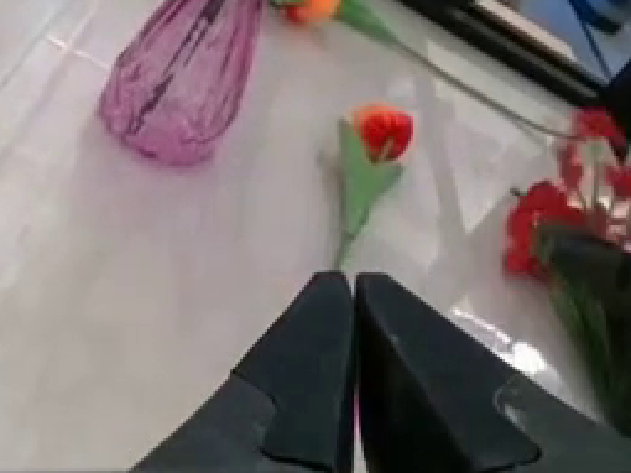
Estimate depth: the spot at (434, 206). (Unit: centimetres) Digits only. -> 53.8
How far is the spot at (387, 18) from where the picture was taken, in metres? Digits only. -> 0.709
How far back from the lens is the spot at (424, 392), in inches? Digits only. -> 2.9
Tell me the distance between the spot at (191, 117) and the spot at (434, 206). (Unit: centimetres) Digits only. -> 20.3
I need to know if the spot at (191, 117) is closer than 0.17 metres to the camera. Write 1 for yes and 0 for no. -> 0
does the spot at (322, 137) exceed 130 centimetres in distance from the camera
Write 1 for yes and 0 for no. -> 0
